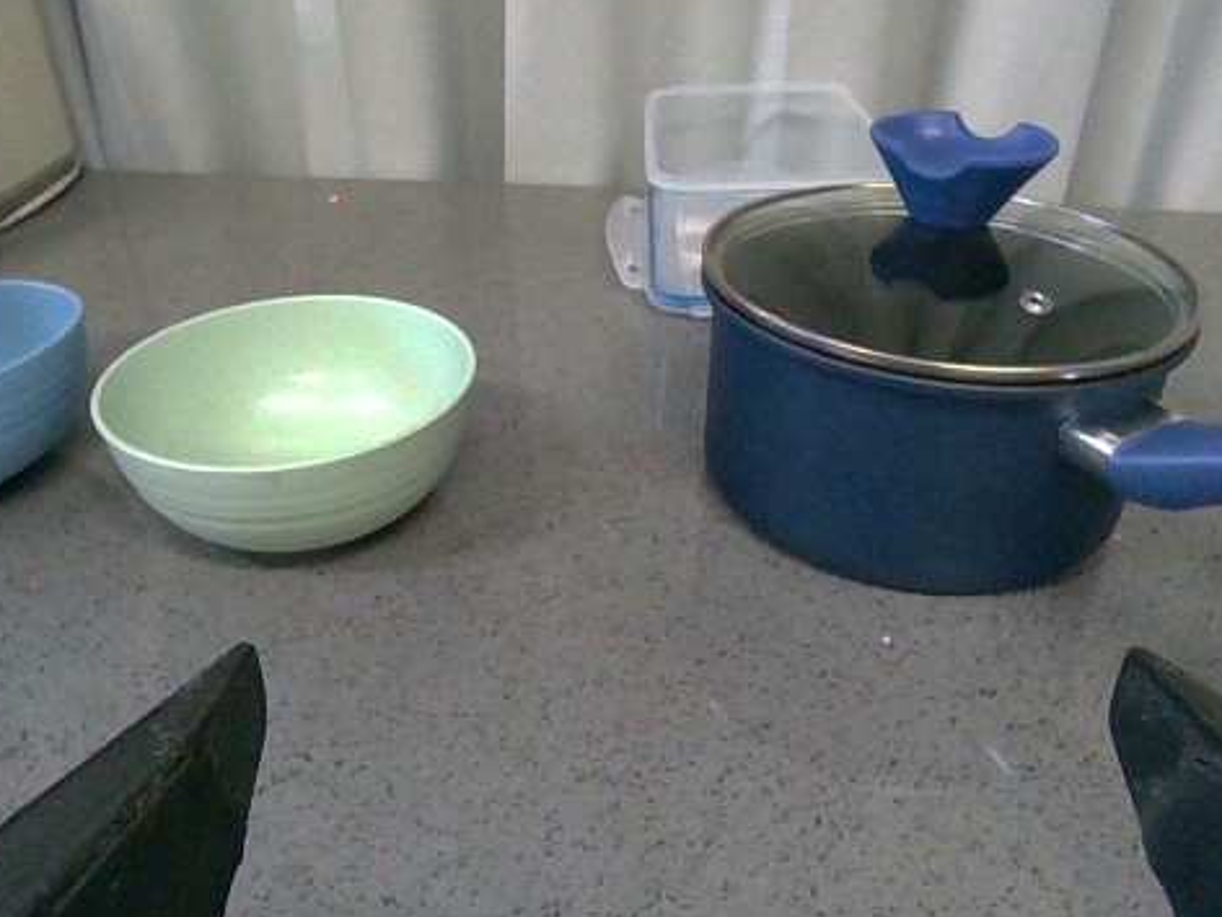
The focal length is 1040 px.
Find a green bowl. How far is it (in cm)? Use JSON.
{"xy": [291, 423], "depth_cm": 42.5}
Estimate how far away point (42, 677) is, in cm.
31.7
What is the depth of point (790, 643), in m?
0.331
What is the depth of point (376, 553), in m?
0.372
